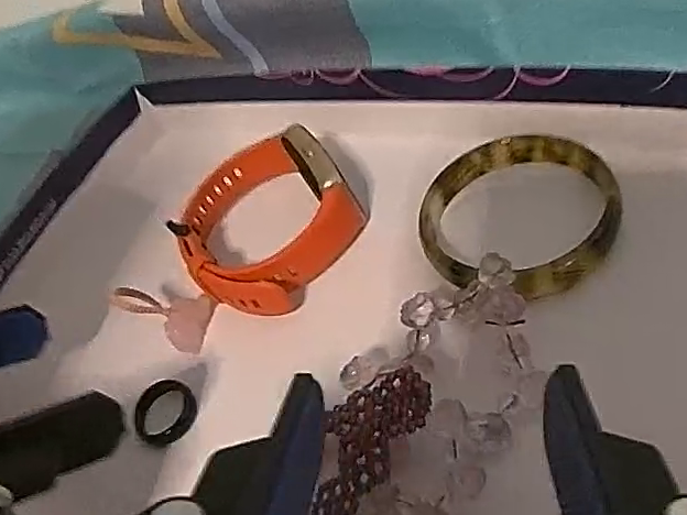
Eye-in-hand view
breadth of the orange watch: 59 mm
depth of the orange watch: 198 mm
